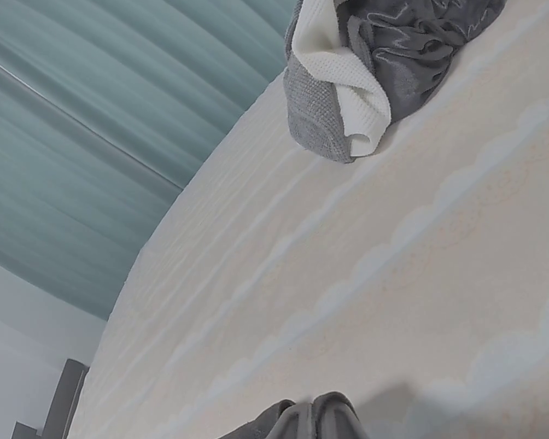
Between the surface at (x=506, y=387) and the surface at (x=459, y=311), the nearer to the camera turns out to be the surface at (x=506, y=387).
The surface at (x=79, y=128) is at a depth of 146.2 cm.
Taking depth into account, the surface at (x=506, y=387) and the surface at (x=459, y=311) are 3.3 cm apart.
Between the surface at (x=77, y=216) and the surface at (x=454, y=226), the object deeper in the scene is the surface at (x=77, y=216).
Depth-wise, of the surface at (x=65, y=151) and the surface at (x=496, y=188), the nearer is the surface at (x=496, y=188).
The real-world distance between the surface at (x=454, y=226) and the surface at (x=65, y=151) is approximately 199.5 cm.
